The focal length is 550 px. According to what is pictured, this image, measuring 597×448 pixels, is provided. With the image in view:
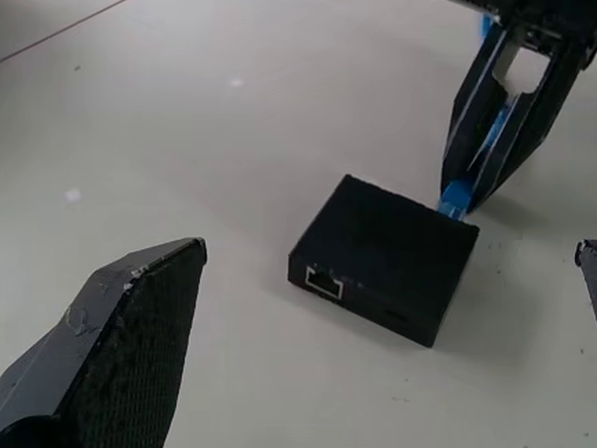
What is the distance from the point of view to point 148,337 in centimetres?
7.7

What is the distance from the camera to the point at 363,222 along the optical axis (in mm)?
195

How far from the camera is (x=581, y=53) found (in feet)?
0.612

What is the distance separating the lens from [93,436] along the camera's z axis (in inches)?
2.50

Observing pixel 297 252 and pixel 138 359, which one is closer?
pixel 138 359

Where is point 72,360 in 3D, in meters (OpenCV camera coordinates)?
(-0.026, 0.016, 0.065)

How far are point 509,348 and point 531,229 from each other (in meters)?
0.056

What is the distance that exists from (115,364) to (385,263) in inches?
5.00

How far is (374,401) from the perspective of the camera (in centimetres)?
16.7

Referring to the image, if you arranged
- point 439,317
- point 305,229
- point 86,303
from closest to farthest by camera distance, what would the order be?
point 86,303, point 439,317, point 305,229

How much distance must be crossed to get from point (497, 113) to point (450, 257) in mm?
66

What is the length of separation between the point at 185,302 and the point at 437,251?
0.118 metres

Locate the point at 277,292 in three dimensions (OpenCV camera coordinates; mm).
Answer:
(-7, 24, 194)

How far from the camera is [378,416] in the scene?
0.163 m

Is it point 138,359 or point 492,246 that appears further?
point 492,246

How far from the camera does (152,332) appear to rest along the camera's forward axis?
0.256ft

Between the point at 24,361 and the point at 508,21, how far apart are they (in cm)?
19.0

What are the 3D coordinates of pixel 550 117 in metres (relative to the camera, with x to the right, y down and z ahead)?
(0.094, -0.040, 0.195)

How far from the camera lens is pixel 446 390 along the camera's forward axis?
0.168 metres

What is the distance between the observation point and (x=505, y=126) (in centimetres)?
20.1

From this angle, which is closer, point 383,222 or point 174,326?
point 174,326

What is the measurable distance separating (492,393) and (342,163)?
0.113 meters

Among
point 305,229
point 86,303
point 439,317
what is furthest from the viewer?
point 305,229
